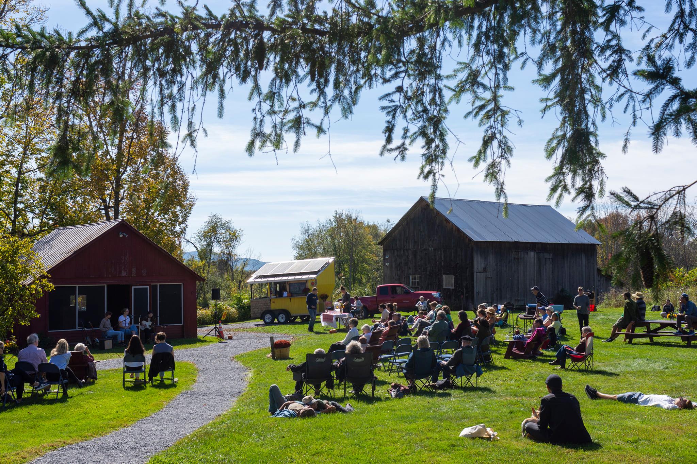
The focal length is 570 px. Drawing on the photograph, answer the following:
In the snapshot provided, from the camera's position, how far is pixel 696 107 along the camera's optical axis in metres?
3.99

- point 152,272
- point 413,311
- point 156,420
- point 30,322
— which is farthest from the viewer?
point 413,311

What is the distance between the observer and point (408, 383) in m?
11.5

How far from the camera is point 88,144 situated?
5.62 m

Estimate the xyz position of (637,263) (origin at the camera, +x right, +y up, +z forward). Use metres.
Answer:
(2.08, -0.23, 4.13)

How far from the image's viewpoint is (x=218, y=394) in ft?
40.4

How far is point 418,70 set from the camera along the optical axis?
258 inches

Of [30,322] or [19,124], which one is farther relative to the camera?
[30,322]

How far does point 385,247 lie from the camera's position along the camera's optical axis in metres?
37.8

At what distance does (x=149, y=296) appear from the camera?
24.6 m

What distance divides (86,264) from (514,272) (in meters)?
22.7

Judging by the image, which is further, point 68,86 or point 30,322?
point 30,322

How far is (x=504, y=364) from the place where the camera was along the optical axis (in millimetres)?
14031

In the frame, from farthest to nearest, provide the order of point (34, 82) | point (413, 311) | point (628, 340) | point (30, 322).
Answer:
point (413, 311) → point (30, 322) → point (628, 340) → point (34, 82)

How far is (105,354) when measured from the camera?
2005 centimetres

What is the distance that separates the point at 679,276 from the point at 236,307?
34124mm

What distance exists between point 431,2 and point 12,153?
31.0 metres

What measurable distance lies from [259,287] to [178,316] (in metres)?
9.26

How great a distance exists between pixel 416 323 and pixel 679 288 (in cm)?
1427

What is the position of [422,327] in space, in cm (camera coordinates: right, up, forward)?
(231, -299, 1794)

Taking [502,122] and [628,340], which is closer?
[502,122]

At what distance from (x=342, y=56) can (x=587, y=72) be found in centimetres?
254

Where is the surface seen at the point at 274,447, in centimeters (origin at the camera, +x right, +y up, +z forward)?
(-97, -283, 752)
